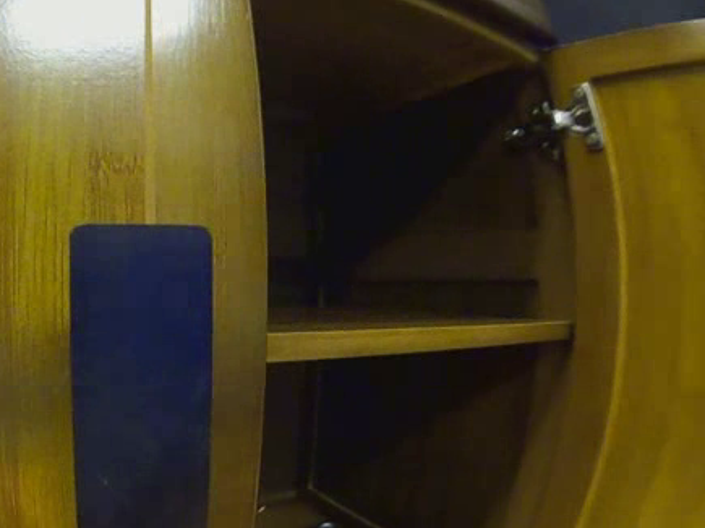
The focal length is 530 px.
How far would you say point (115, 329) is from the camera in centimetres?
9.2

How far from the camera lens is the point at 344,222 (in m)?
0.547

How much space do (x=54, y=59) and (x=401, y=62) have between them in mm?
286

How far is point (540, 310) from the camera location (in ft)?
1.174

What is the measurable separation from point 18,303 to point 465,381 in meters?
0.366

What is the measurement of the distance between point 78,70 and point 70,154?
3.3 centimetres

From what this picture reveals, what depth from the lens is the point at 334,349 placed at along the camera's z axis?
0.675 ft

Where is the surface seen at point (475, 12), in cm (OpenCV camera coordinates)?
(9.8, -17.9, 29.4)

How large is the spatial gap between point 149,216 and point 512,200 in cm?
30.2

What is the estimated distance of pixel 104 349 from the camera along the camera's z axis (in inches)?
3.55

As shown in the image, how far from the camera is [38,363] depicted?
0.389ft

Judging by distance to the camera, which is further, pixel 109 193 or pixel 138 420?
pixel 109 193

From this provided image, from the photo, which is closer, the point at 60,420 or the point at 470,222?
the point at 60,420

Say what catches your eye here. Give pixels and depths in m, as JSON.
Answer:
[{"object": "inner shelf", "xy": [414, 339], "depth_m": 0.234}]

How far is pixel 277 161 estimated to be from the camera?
0.561m

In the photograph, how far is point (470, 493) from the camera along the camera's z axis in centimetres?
39.6

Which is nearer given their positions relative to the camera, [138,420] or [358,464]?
[138,420]

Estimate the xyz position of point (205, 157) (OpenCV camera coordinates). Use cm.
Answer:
(-4.2, -3.7, 15.0)
